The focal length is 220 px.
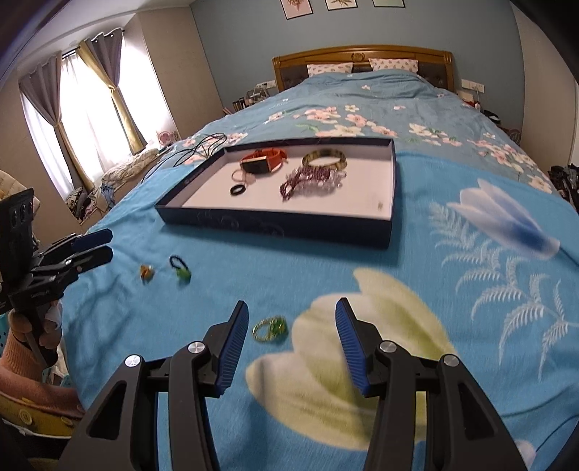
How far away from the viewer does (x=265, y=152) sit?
1.103 ft

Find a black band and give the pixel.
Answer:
(181, 270)

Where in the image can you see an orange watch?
(262,161)

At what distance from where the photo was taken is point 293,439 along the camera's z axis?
3.62 inches

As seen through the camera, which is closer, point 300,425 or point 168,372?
point 168,372

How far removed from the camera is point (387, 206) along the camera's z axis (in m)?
0.207

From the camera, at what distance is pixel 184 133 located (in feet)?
6.856

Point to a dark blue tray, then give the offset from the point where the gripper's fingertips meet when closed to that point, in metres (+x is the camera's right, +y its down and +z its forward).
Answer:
(275, 226), offset (-0.015, -0.058, 0.074)

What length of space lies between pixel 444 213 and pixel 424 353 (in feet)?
0.475

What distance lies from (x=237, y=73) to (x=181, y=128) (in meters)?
0.958

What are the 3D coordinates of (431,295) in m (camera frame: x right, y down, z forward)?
(0.100, 0.031, 0.134)

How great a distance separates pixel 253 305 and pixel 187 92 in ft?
9.295

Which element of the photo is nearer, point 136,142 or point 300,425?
point 300,425

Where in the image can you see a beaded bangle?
(324, 159)

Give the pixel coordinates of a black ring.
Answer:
[238, 189]

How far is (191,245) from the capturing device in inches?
9.19

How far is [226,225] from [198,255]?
0.142 ft

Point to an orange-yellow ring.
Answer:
(147, 272)

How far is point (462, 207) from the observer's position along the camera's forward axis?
18.2cm

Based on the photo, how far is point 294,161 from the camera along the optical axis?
321mm

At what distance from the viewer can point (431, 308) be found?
127 mm

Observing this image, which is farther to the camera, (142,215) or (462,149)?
(462,149)

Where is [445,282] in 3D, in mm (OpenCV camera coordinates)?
(116, 24, 137)
